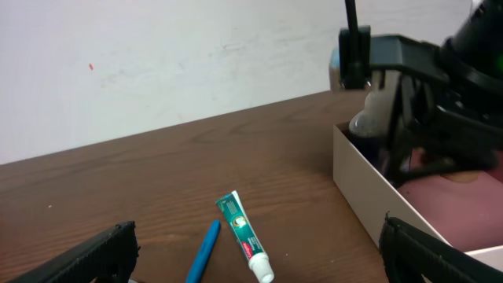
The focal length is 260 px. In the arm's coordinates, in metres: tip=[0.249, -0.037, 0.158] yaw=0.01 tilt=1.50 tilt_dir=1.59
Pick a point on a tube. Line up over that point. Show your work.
Tube: pixel (229, 204)
Where the gripper would land: below the image
Gap right in the image ≈ -0.050 m
Gap up in the image ≈ 0.182 m
Image right, in the arm's axes = (cos(yaw), sin(yaw)) = (cos(0.01), sin(0.01)) = (1.000, 0.010)
Image up, in the arm's axes = (-sin(yaw), cos(yaw)) = (-0.010, 1.000)
Move = gap right × image right + gap up × image up = -0.050 × (1.000, 0.010) + 0.182 × (-0.010, 1.000) = (-0.052, 0.181) m
New position = tip + move = (0.249, -0.037) + (-0.052, 0.181) = (0.197, 0.144) m
Length of the move = √((-0.052)² + 0.181²) = 0.188 m
Lined up already (within 0.02 m)? 0.188 ≥ 0.02, so no
